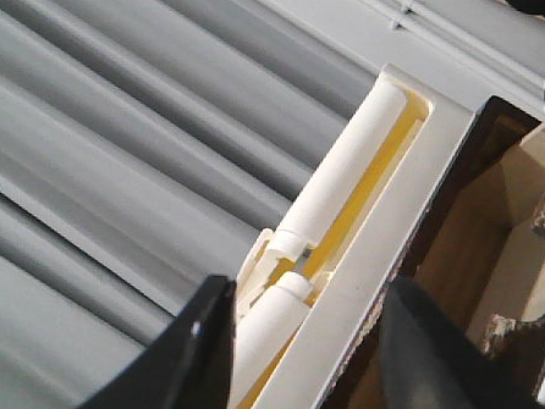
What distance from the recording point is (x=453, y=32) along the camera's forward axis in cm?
109.6

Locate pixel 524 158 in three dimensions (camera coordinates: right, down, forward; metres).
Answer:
(0.170, -0.031, 0.397)

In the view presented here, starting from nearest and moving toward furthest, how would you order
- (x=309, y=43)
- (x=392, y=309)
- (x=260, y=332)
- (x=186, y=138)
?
(x=392, y=309), (x=260, y=332), (x=186, y=138), (x=309, y=43)

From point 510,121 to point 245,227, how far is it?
0.55 meters

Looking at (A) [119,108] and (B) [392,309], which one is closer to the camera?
(B) [392,309]

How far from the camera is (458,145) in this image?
388 millimetres

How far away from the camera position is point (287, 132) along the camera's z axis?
3.345 ft

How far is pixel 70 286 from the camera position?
32.91 inches

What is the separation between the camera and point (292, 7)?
1077mm

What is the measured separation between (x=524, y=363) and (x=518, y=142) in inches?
8.99

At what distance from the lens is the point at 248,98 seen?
3.357 feet

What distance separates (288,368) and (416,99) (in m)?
0.20

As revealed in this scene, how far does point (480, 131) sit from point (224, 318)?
0.32m

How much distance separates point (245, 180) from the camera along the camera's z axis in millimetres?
937

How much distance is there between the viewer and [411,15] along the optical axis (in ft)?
3.61

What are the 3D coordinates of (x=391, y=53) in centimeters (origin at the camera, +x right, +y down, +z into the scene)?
(21.8, -27.7, 107.4)

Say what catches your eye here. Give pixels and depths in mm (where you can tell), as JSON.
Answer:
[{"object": "white rail", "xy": [403, 208], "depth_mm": 365}, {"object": "half-round notch", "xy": [544, 271]}]

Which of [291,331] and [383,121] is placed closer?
[291,331]
